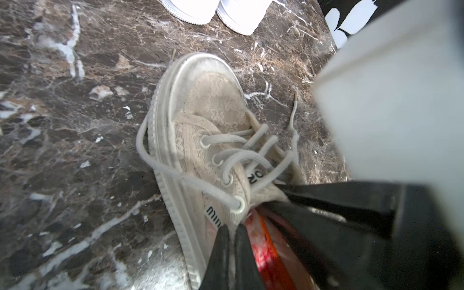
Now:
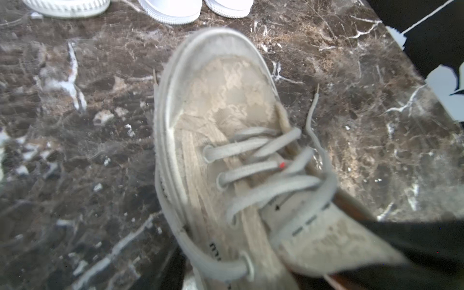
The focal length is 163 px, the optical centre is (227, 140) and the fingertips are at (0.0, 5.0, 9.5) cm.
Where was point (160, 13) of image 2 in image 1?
[174, 6]
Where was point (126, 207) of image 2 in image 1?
[113, 190]
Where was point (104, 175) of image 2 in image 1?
[94, 153]
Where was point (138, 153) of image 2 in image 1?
[134, 138]
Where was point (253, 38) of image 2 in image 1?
[252, 56]
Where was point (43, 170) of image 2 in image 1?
[22, 134]
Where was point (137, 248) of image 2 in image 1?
[120, 234]
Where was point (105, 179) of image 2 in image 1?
[95, 158]
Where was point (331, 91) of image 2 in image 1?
[307, 118]
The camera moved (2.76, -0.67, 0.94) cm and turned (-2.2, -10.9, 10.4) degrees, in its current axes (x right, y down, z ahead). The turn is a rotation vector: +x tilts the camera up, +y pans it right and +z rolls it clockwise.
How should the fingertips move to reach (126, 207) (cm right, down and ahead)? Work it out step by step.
Same point in image 1: (113, 190)
Lens distortion: small
Without the rotation = (113, 190) rotated by (2.2, 10.9, -10.4) degrees = (164, 194)
Parallax in x = 164 - 126 = 38 px
Pixels from centre = 164 - 227 = -63 px
Depth = (focal length * move right - pixels from centre * move ahead) / parallax = (163 * 2.76 - (-63) * 0.94) / 38 = (449.88 - (-59.22)) / 38 = 509.1 / 38 = 13.4 cm
Right of the camera: about -8.3 cm
Down from the camera: about 5.1 cm
Offset = (right, down, depth) - fingertips = (-8.3, 5.1, 13.4) - (0.0, 5.0, 9.5) = (-8.3, 0.1, 3.9) cm
If I closed now, would that point be between the fingertips? no
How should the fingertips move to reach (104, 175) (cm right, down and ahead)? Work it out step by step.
Same point in image 1: (94, 153)
Lens distortion: small
Without the rotation = (94, 153) rotated by (2.2, 10.9, -10.4) degrees = (143, 164)
Parallax in x = 143 - 104 = 39 px
Pixels from centre = 143 - 227 = -84 px
Depth = (focal length * move right - pixels from centre * move ahead) / parallax = (163 * 2.76 - (-84) * 0.94) / 39 = (449.88 - (-78.96)) / 39 = 528.84 / 39 = 13.6 cm
Right of the camera = (x - centre x) * depth / focal length = (104 - 227) * 13.6 / 163 = -10.3 cm
Down from the camera = (y - centre y) * depth / focal length = (175 - 140) * 13.6 / 163 = 2.9 cm
Offset = (right, down, depth) - fingertips = (-10.3, 2.9, 13.6) - (0.0, 5.0, 9.5) = (-10.3, -2.1, 4.1) cm
If I closed now, would that point be between the fingertips? no
